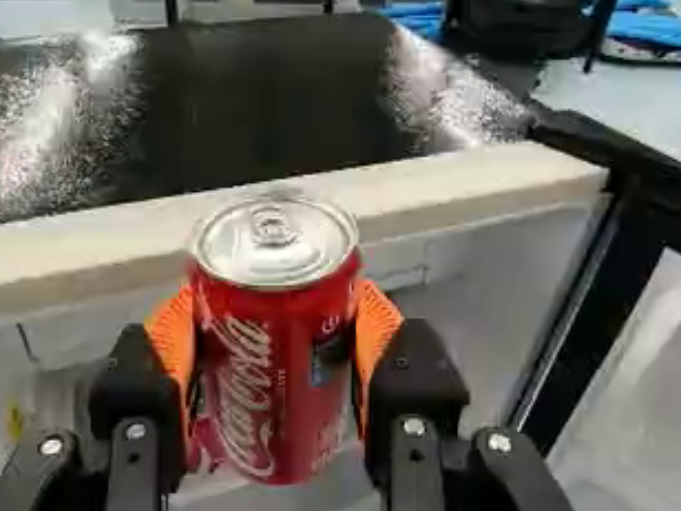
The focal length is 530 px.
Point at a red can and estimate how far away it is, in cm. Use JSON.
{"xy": [275, 372], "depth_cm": 16.8}
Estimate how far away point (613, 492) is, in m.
0.359
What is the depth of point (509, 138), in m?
0.375
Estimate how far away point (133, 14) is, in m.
3.321
